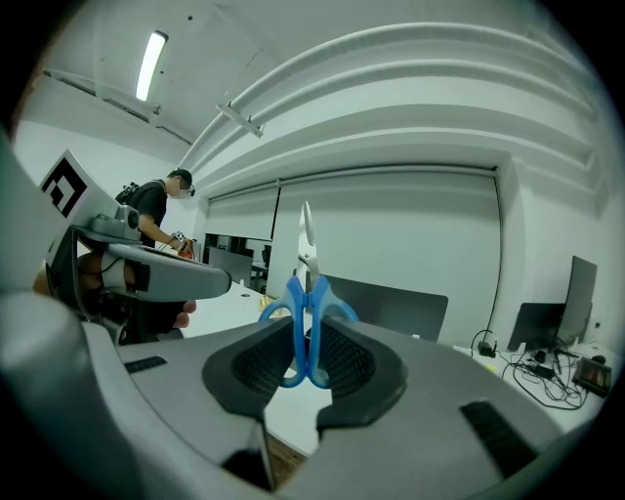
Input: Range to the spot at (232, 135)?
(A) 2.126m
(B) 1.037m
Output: B
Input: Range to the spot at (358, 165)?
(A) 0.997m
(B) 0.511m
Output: A
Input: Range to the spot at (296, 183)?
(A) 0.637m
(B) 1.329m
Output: B
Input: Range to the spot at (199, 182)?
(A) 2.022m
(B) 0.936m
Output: A
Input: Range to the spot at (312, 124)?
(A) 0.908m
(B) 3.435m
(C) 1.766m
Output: A
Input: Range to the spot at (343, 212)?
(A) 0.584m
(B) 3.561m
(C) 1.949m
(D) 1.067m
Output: D
